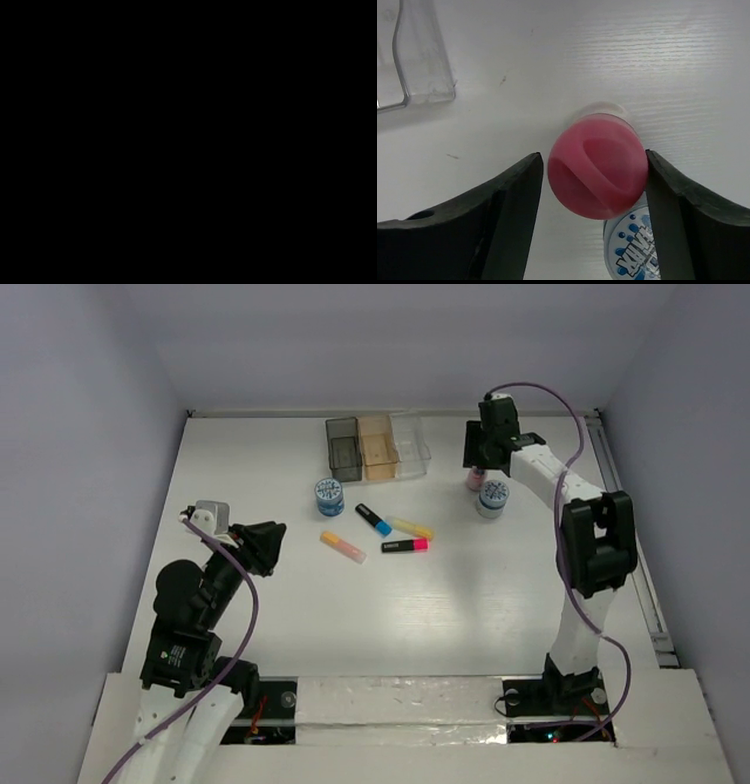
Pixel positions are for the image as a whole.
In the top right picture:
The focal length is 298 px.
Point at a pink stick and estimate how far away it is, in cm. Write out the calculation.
Pixel: (600, 171)
Edge pixels: (570, 127), (626, 211)
Size in the image = sqrt((626 - 570)^2 + (211 - 127)^2) = 101 px
Real size: about 4.2 cm
Depth = focal length * real size / size in the image = 298 * 4.2 / 101 = 12.4 cm
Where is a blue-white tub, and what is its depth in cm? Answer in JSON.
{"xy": [631, 261], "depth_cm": 18.4}
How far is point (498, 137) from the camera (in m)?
0.247
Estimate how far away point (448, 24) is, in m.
0.239
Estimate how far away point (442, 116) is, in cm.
24.5
